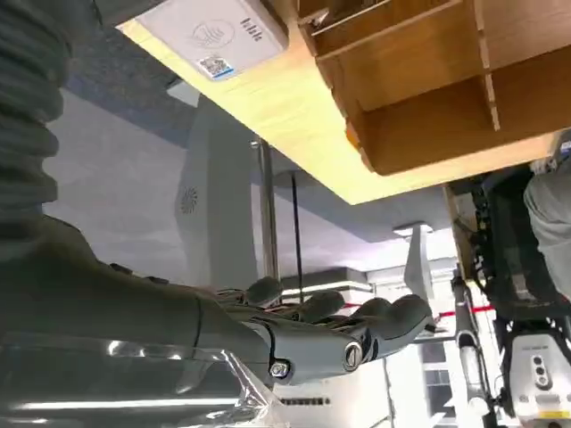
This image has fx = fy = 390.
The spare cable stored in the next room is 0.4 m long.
Kindly provide the distance between the box @ (506, 89) and pixel (308, 394). Answer in a sentence.
Answer:
The real-world distance between the box @ (506, 89) and pixel (308, 394) is approximately 507 cm.
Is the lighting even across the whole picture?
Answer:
No, the area near the bottom right is very bright and washed out, while other parts are darker.
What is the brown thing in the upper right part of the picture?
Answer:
A wooden organizer with compartments
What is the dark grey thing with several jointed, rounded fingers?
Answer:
It looks like a robotic hand.
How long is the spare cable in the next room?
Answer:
The spare cable is 0.4 m long.
camera to pixel (566, 84) distance pls
Tell me briefly.
Answer:
Pixel (566, 84) has a depth from the camera of 25 cm.
